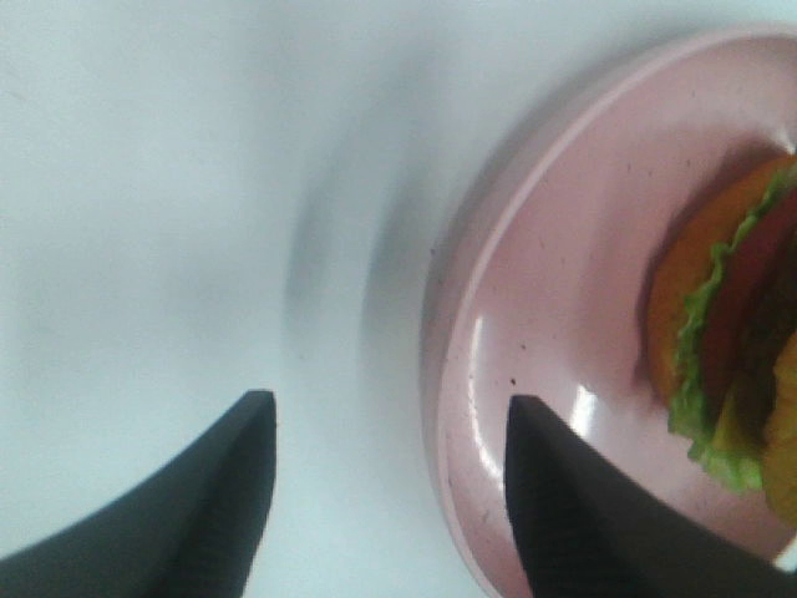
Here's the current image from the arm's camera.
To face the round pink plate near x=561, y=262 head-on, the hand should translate five centimetres right and one centimetre up.
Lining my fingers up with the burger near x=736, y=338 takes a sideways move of nine centimetres right.
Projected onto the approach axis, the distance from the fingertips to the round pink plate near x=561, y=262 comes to eight centimetres.
